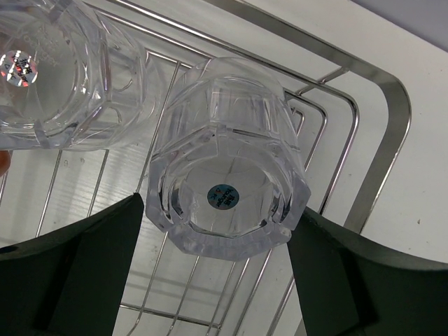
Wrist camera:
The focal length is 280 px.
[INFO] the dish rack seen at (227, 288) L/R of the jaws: Right
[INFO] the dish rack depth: 259 mm
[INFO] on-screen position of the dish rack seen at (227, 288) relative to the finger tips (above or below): Below
